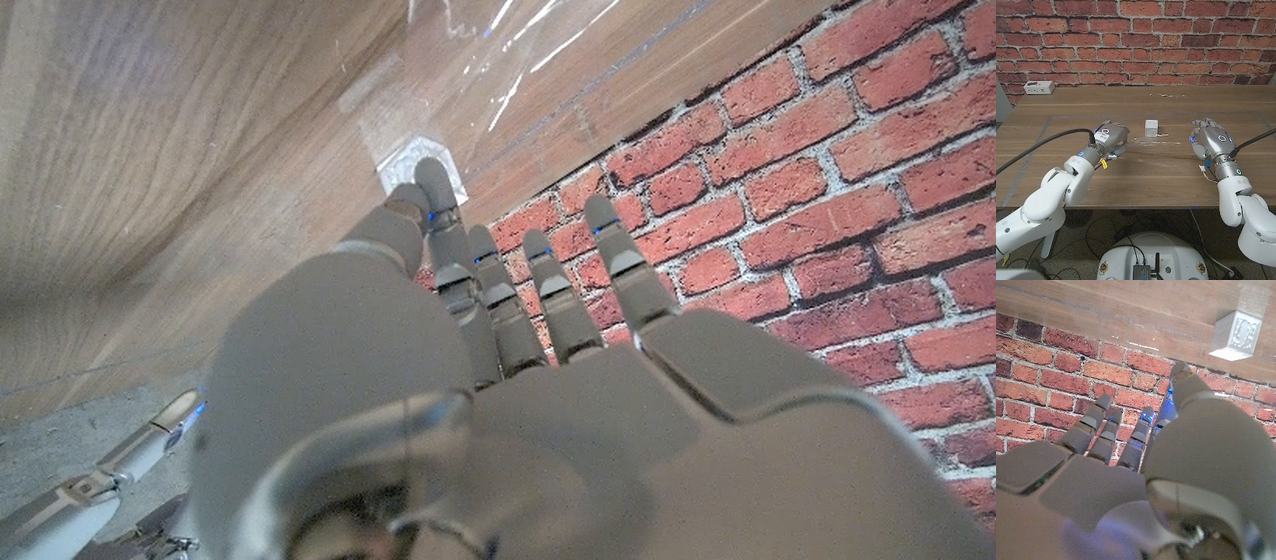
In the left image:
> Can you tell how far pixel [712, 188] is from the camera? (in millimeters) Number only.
559
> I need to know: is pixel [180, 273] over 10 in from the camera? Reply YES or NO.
YES.
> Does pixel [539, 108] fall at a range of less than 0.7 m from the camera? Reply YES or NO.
YES.
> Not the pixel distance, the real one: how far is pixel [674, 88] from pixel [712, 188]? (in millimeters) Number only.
167
